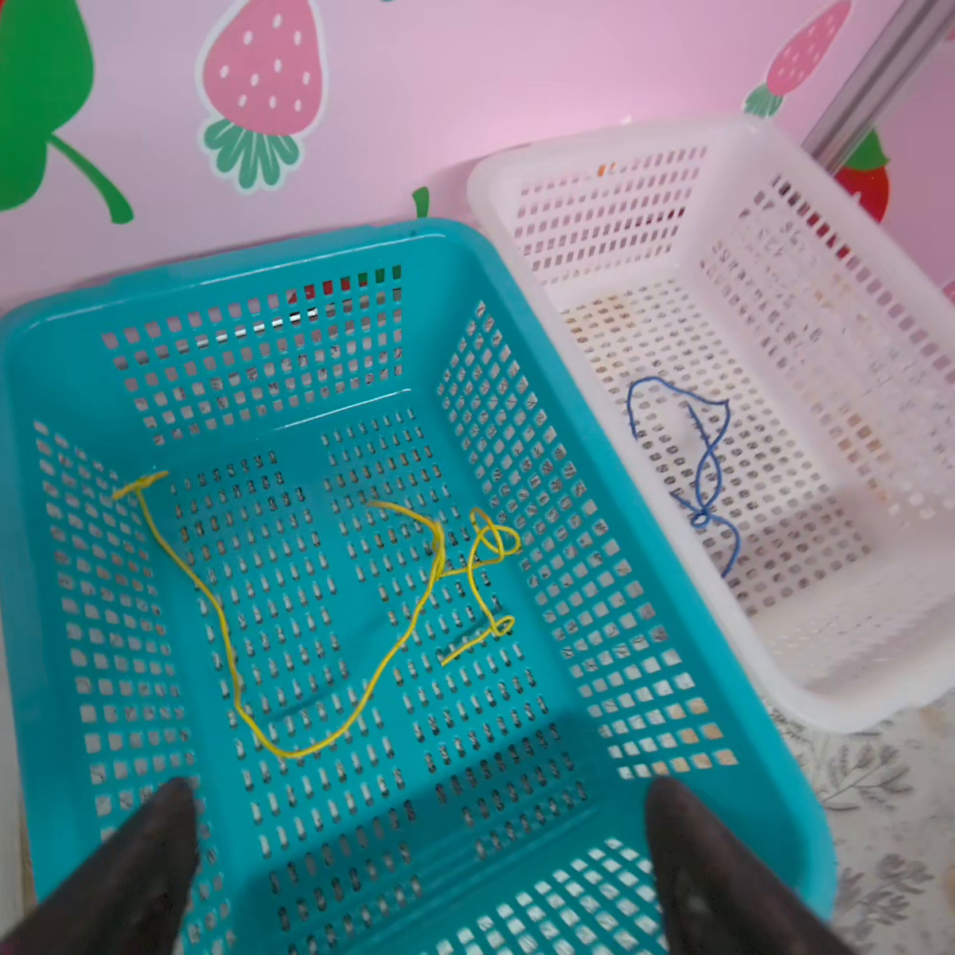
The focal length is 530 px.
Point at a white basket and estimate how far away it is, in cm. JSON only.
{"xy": [928, 515], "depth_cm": 35.5}
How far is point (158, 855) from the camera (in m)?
0.078
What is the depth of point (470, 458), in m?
0.346
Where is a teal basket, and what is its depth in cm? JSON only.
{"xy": [329, 372], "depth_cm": 34.1}
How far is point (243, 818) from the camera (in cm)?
26.4
